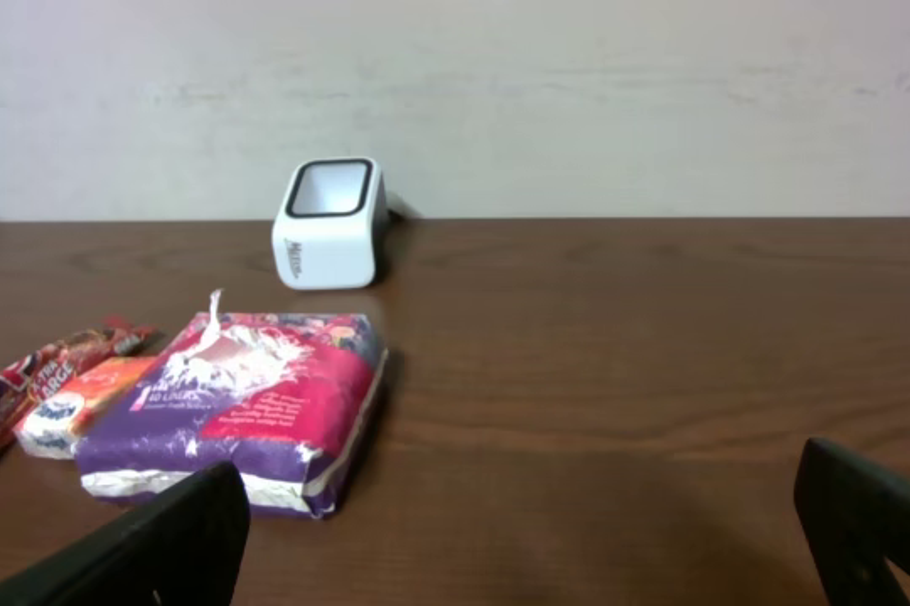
### What is the Euclidean distance from the gripper fingertips to the packet at x=53, y=426 (centimeters)?
34

